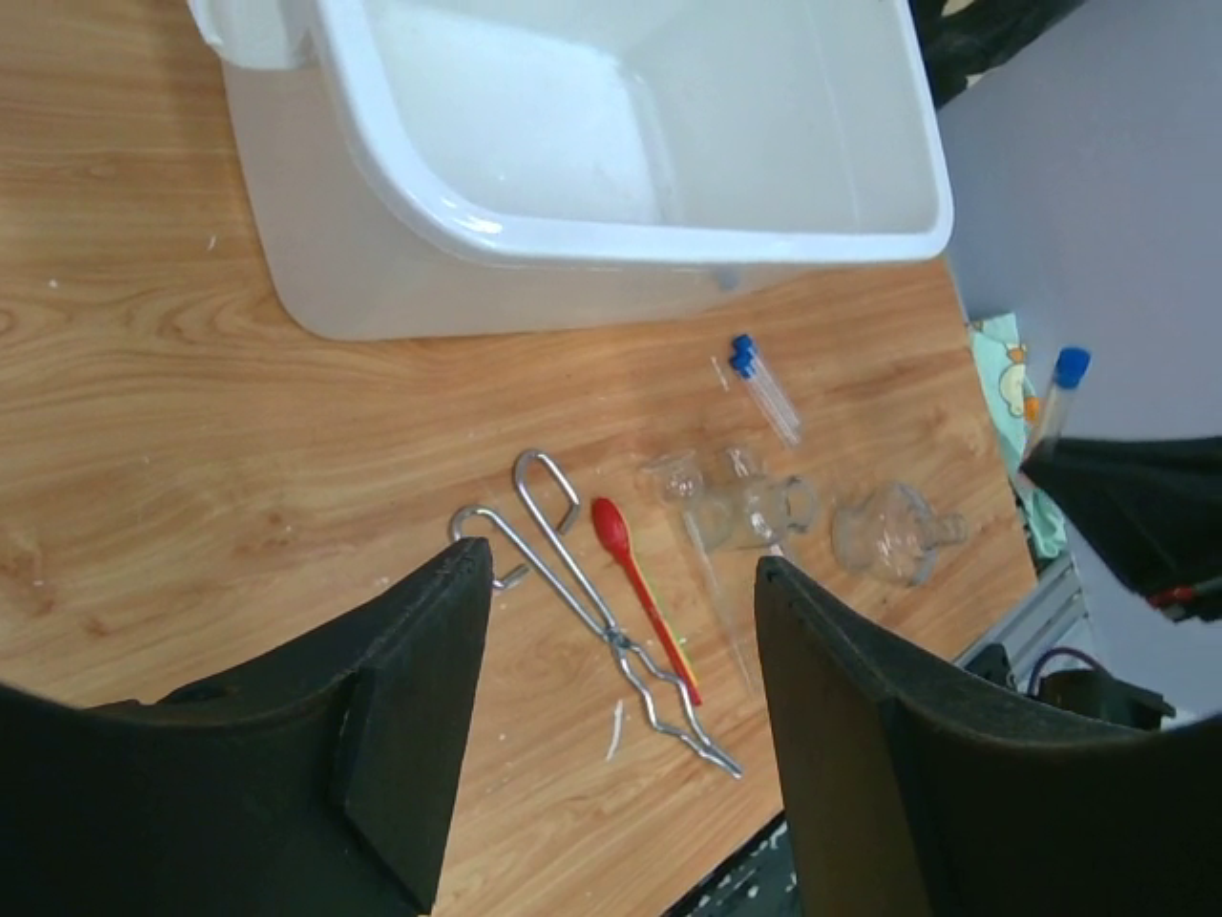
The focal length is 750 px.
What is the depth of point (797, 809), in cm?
10.7
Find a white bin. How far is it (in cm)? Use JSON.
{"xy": [468, 167], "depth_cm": 42.4}
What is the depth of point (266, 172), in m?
0.315
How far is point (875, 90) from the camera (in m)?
0.411
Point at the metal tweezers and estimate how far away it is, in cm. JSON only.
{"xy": [608, 631], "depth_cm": 43.4}
